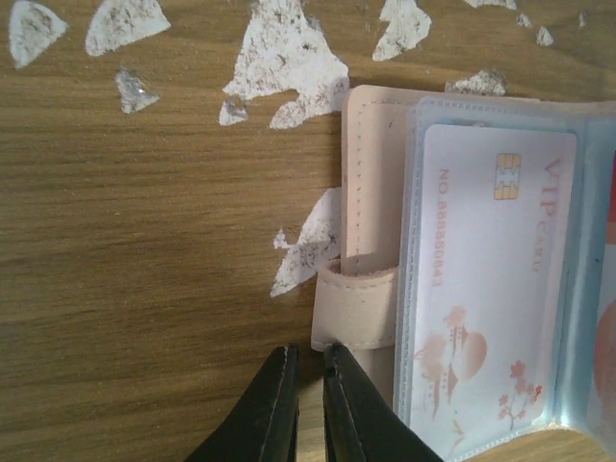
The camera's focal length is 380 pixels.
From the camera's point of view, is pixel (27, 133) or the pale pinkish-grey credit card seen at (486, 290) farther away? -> The pale pinkish-grey credit card seen at (486, 290)
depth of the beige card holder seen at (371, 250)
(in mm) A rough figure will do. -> 94 millimetres
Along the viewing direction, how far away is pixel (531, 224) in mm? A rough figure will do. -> 97 millimetres
